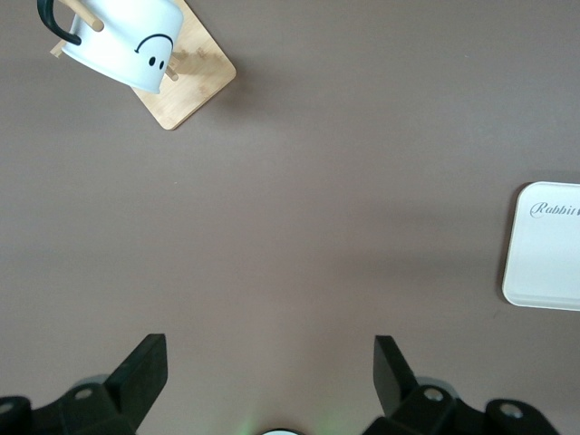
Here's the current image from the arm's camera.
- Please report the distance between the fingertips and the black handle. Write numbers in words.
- Thirty-two centimetres.
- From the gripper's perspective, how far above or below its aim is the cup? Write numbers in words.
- Twenty centimetres up.
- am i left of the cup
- No.
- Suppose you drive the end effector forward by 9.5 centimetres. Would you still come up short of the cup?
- Yes.
